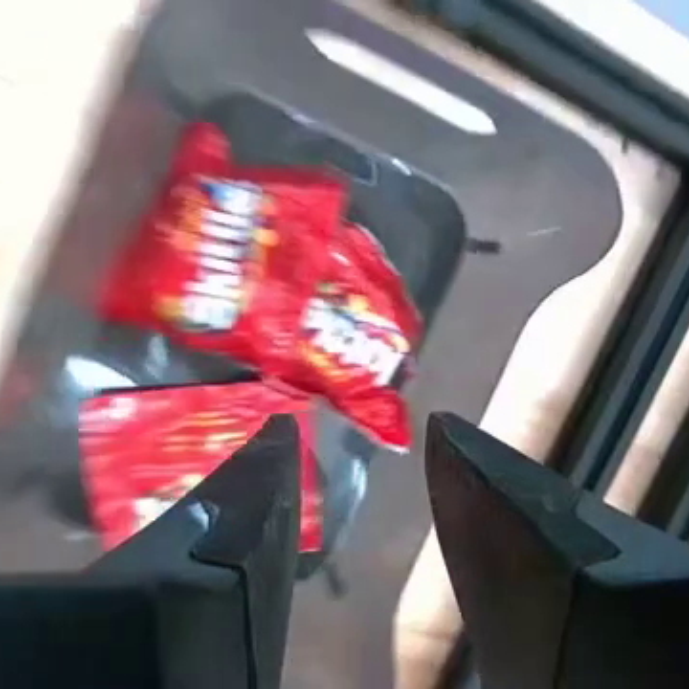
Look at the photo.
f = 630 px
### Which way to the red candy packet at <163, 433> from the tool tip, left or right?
Left

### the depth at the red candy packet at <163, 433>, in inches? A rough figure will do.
9 inches

